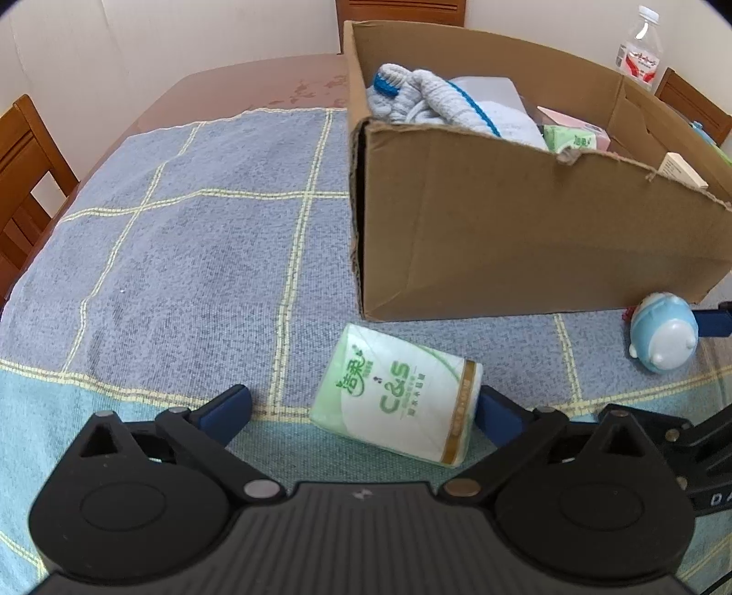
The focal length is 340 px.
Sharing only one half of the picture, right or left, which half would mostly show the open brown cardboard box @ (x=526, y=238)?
Right

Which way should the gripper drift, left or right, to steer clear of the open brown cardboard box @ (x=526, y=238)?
Left

